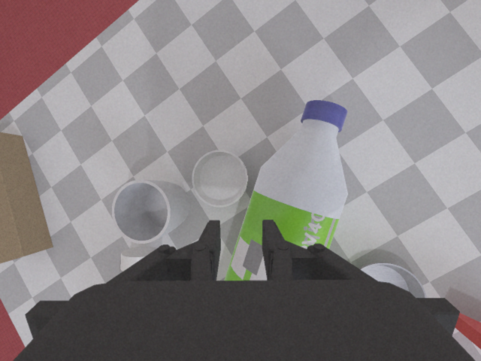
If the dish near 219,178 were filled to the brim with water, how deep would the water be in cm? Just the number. 0.9
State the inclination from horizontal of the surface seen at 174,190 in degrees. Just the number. 86
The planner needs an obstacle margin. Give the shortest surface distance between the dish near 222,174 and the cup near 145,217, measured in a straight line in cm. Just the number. 1.1
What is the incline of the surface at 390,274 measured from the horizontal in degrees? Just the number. 0
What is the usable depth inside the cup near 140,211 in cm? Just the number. 3.9
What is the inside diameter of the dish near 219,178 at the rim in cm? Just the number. 4.7
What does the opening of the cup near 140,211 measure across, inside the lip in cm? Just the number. 4.5
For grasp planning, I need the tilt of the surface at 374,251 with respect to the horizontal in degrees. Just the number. 0
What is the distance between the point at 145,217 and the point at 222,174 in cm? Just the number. 8.3
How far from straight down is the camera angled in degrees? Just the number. 9
